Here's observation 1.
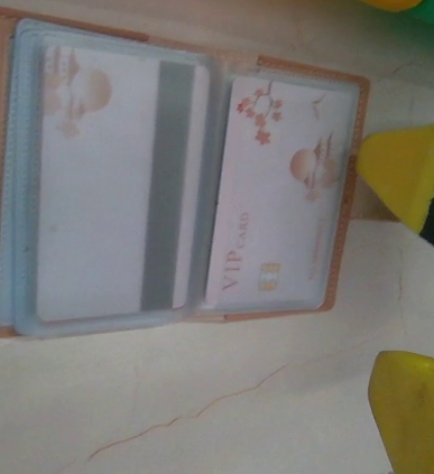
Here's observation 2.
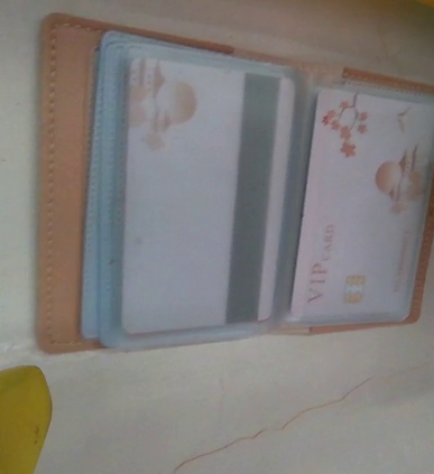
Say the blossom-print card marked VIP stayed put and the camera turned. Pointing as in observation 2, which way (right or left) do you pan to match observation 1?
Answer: right
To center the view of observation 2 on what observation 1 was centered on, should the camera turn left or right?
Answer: right
